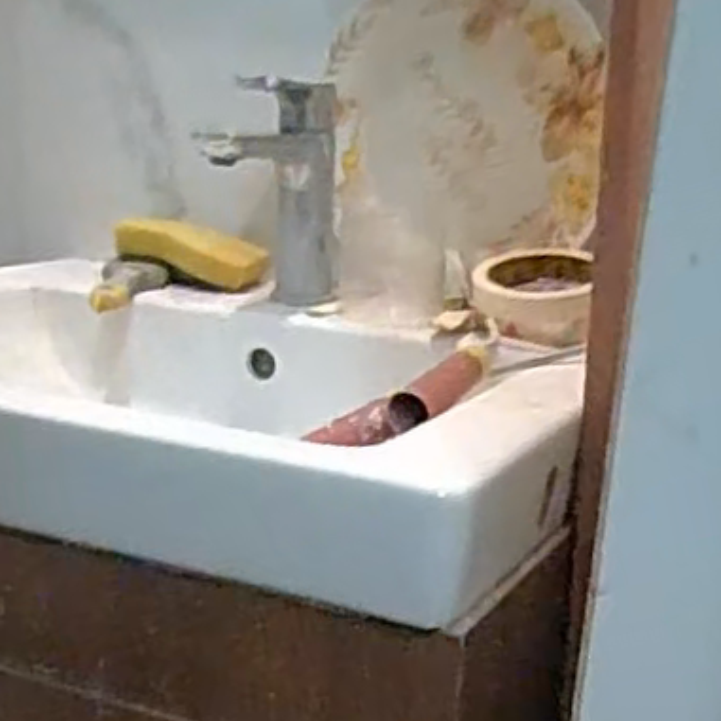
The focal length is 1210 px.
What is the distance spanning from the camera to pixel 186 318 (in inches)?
36.57

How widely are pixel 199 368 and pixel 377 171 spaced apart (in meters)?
0.208

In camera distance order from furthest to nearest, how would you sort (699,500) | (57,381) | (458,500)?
(57,381) → (458,500) → (699,500)

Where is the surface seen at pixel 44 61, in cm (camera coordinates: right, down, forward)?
(-28.1, -26.1, 113.7)

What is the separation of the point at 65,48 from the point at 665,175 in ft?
2.932

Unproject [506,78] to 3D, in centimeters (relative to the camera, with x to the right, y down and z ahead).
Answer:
(10.9, -20.5, 94.0)

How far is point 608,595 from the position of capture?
0.352m

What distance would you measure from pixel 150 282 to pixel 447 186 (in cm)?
24.5

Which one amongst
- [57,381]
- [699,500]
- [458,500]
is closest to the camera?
[699,500]

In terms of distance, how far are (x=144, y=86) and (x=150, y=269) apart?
19.9cm

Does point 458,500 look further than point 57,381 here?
No

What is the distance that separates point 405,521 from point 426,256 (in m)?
0.421

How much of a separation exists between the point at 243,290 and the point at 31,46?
13.07 inches

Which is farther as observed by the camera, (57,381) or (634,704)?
(57,381)

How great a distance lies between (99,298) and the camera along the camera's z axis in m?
0.892

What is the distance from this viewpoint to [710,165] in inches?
12.81

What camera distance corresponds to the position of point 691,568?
0.341 m

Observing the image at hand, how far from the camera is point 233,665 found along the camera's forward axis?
2.047 ft

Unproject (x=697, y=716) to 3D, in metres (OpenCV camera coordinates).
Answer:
(0.100, 0.106, 0.347)

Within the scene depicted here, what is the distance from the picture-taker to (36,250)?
3.688ft

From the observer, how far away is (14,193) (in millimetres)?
1165

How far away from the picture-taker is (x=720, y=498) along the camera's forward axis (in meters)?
0.335
